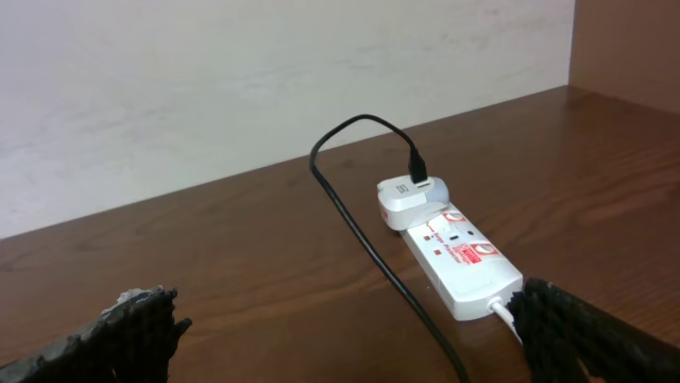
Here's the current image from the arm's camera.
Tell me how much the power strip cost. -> I can't tell what the power strip cost from a photo.
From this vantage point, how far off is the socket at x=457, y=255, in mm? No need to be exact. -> 302
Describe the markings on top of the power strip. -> The top of the power strip has red printed markings and lettering on a white background.
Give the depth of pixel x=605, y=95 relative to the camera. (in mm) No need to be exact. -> 584
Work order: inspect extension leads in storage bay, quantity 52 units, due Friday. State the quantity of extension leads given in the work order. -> 52 units
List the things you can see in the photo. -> I can see a white power strip with a white adapter, a black cable, a white cord, a brown wooden surface, a pale wall and dark gripper fingers.
